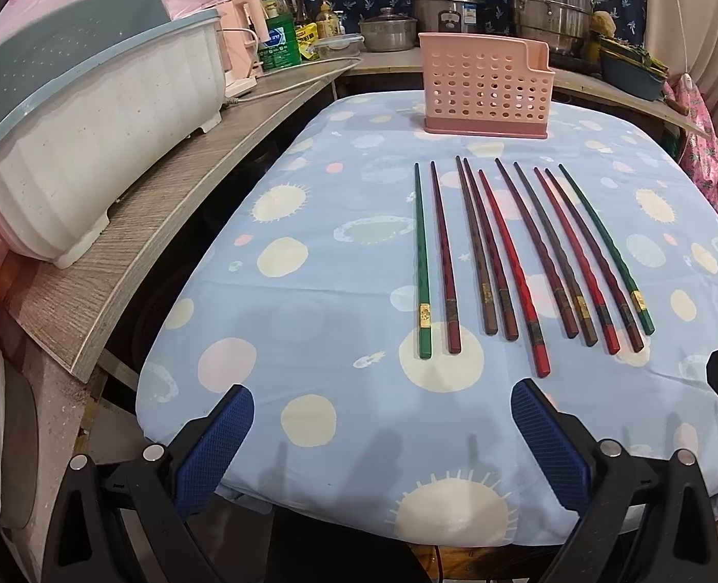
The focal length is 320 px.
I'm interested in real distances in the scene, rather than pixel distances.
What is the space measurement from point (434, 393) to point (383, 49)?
1.006 meters

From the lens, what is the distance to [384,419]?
174 mm

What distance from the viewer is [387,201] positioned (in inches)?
11.96

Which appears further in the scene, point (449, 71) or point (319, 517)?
point (449, 71)

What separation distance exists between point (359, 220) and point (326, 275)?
0.069 metres

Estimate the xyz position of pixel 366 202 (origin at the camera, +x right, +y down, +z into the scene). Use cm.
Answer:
(0.7, -9.0, 30.9)

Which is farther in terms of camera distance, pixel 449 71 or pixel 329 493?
pixel 449 71

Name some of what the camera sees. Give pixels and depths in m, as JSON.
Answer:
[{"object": "pink perforated holder", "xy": [487, 93], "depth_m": 0.333}, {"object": "wooden counter", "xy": [163, 225], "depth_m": 0.237}, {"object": "blue spotted tablecloth", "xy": [328, 266], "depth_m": 0.260}]

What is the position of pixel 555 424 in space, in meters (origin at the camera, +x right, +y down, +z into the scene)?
(0.057, 0.040, 0.074)

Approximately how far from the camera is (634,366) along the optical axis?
15.4 cm

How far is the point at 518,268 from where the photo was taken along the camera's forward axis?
0.730 ft

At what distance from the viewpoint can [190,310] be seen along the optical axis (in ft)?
0.837

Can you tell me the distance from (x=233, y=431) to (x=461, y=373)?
13.9 centimetres

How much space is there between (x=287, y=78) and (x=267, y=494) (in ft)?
2.322

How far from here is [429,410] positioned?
173mm

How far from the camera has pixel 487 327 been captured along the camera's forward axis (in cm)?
19.7

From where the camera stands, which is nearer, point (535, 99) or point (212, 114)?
point (535, 99)

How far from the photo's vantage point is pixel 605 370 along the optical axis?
160mm
